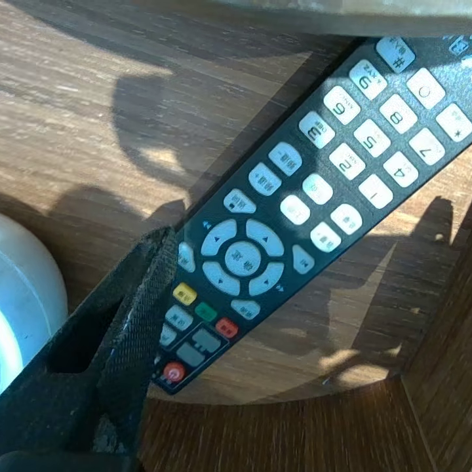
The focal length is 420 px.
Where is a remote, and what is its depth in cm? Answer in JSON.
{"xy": [417, 92], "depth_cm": 12.3}
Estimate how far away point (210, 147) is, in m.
0.150
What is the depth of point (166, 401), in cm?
19.6
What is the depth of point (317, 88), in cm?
12.4
